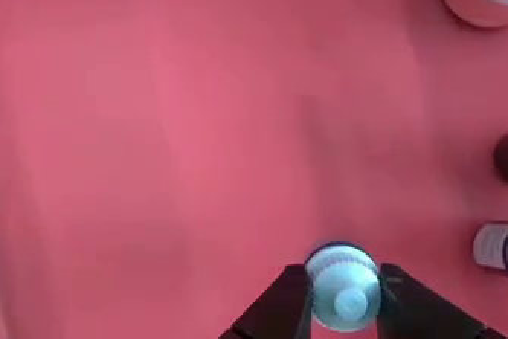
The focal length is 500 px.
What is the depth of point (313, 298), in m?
0.100
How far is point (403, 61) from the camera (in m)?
0.172
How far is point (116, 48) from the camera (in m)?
0.166
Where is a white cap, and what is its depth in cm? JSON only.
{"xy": [344, 274], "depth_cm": 10.1}
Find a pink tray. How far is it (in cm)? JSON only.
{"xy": [180, 100], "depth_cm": 16.7}
